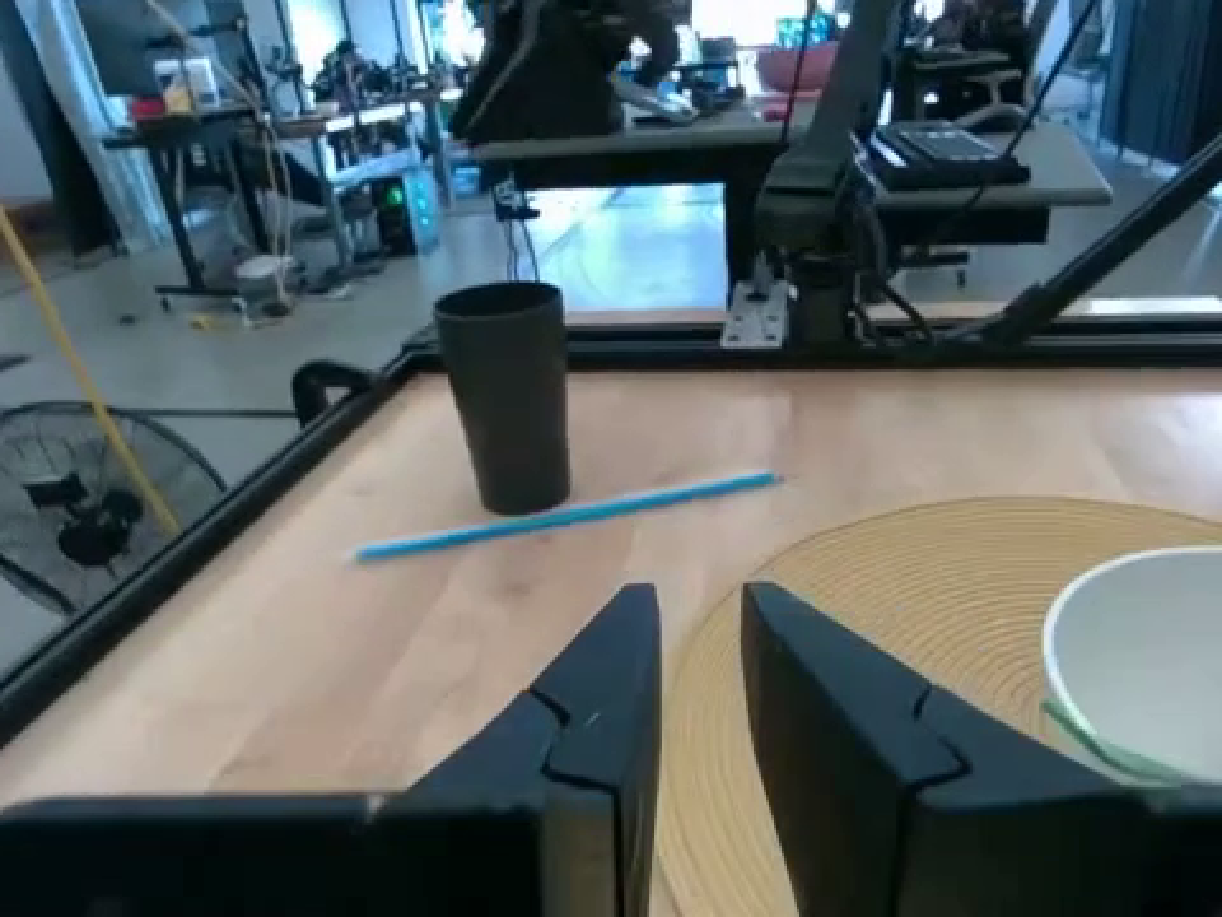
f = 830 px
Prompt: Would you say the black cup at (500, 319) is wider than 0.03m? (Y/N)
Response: Y

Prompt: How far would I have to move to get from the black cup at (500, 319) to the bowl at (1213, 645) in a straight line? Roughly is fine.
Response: approximately 0.35m

